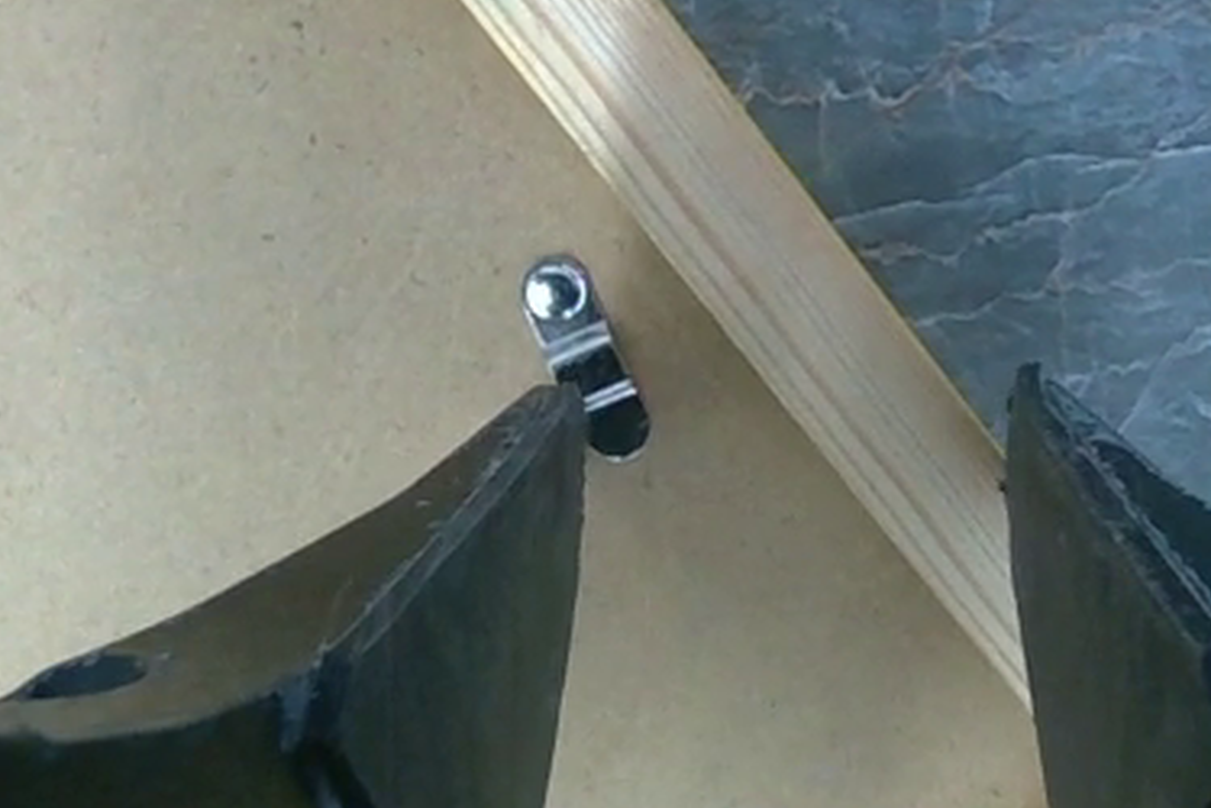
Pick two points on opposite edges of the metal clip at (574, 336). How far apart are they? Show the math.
Actual size ≈ 2.4 cm
Endpoints: (542, 263), (629, 458)
Size in the image = √((629 − 542)² + (458 − 263)²) = 214 px
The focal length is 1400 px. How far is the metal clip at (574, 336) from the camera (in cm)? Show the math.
Depth = focal length × actual size ÷ size in the image = 1400 × 2.4 ÷ 214 = 15.7 cm
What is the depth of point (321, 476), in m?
0.159
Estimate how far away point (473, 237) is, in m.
0.155
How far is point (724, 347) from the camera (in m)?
0.159
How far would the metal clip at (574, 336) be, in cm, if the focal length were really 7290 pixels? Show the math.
Depth = focal length × actual size ÷ size in the image = 7290 × 2.4 ÷ 214 = 81.8 cm
